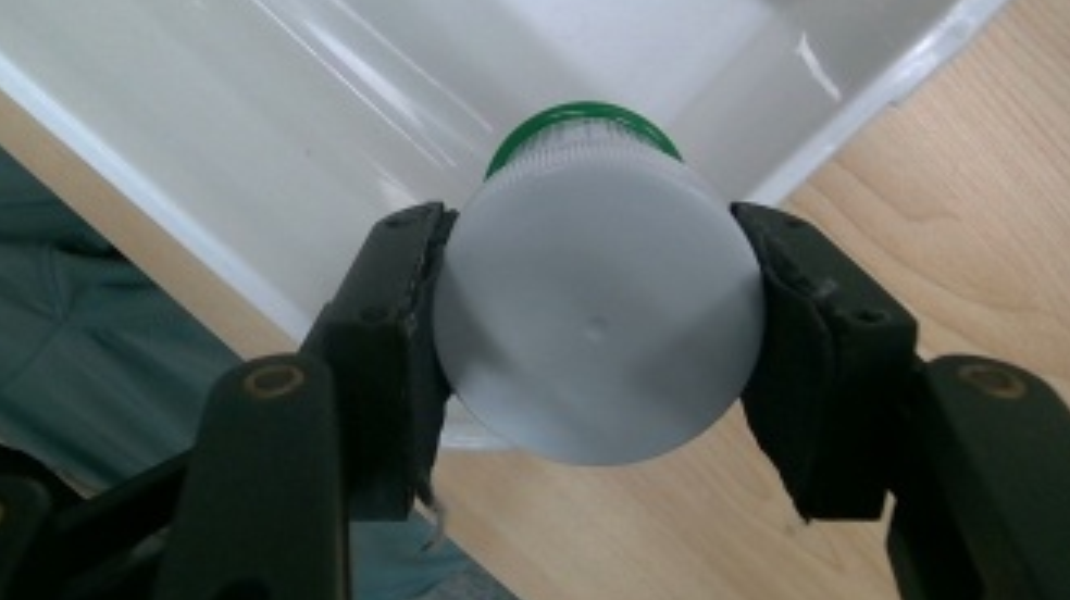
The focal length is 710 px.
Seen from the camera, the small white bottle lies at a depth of 3 in.
